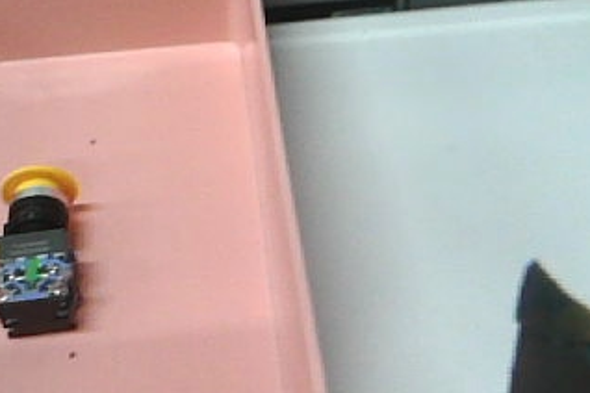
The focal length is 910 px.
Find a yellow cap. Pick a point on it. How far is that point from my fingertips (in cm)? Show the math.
Where the fingertips would meet: pixel (217, 369), depth ≈ 11.7 cm
Yellow cap: pixel (34, 177), depth ≈ 45.6 cm
Forward = object depth - fingertip depth = 45.6 - 11.7 = 33.9 cm
Right of the fingertips ≈ -8.3 cm
Down from the fingertips ≈ -0.3 cm
Distance = sqrt(forward^2 + right^2 + down^2) = sqrt(33.9^2 + (-8.3)^2 + (-0.3)^2) = 34.9 cm
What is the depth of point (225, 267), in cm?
44.8
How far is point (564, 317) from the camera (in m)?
0.10
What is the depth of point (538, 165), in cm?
48.1
